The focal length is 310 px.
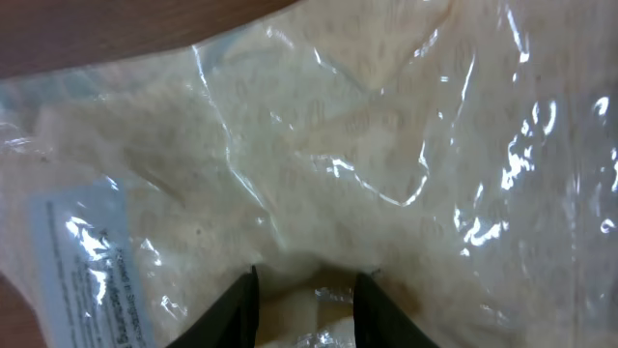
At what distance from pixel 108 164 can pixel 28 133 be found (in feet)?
0.091

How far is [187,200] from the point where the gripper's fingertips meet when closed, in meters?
0.044

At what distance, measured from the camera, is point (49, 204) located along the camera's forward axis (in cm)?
9.4

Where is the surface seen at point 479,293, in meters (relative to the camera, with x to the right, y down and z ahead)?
(0.050, 0.035, 0.090)

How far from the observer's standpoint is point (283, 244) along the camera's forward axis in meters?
0.091

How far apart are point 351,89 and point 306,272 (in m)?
0.055

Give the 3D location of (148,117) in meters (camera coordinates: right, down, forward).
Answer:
(-0.047, -0.016, 0.093)

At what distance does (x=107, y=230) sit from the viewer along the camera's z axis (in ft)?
0.307

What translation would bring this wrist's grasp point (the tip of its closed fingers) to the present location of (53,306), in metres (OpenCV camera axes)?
(-0.079, 0.007, 0.002)

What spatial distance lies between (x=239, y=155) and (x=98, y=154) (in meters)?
0.043

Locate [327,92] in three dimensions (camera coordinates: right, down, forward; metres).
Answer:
(0.006, -0.023, 0.090)

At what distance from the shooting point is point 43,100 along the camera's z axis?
95mm

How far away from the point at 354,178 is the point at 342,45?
0.038 meters

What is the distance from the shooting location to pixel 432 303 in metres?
0.093

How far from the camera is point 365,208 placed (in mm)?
90

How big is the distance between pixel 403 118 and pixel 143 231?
83 millimetres

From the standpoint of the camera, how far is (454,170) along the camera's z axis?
3.52 inches

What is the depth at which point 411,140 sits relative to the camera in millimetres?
89

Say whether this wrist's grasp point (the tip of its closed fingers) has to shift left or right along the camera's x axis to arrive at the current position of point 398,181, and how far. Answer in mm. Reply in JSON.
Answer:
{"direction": "right", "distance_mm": 26}

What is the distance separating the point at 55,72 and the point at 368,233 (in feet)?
0.350

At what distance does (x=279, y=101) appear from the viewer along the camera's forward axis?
0.297ft
